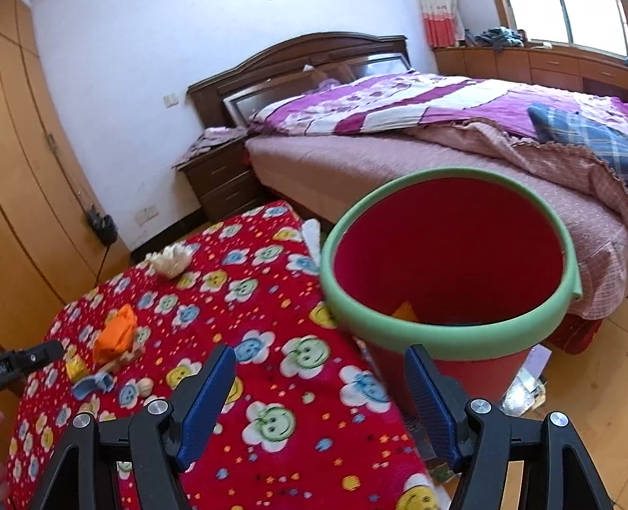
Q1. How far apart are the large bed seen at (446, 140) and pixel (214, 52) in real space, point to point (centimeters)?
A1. About 180 centimeters.

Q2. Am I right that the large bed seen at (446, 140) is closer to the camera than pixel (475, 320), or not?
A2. No.

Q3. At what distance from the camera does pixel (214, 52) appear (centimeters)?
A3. About 161 centimeters.

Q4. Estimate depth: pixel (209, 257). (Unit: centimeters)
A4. About 38 centimeters.

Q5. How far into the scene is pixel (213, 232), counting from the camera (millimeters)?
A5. About 453 millimeters.

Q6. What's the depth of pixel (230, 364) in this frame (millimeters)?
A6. About 104 millimeters.

